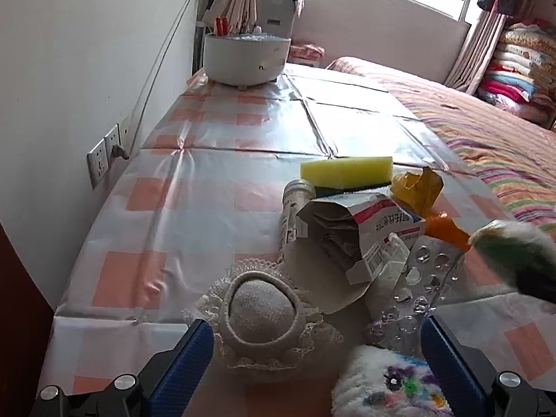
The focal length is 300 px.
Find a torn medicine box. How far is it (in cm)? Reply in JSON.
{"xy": [351, 240], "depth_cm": 19.6}
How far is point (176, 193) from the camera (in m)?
0.278
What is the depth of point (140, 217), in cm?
24.1
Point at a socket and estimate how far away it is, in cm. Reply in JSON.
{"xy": [98, 157], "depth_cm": 52.9}
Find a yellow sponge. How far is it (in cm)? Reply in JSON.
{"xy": [345, 169], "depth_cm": 25.2}
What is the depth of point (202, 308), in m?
0.162
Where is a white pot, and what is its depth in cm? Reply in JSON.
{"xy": [244, 55], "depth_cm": 51.6}
